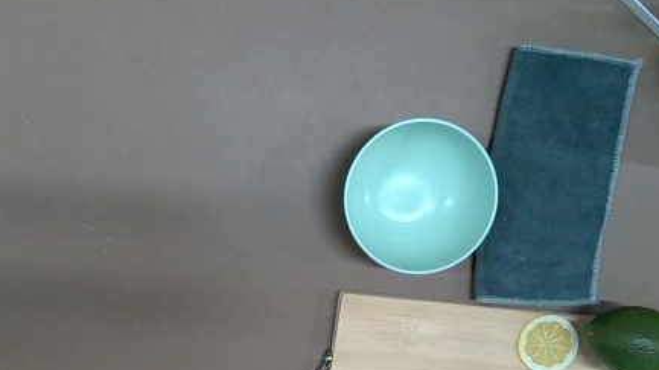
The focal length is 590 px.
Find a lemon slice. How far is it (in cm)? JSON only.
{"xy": [550, 338], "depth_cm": 56.1}
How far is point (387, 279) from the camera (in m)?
0.564
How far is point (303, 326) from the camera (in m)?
0.568
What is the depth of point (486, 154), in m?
0.503
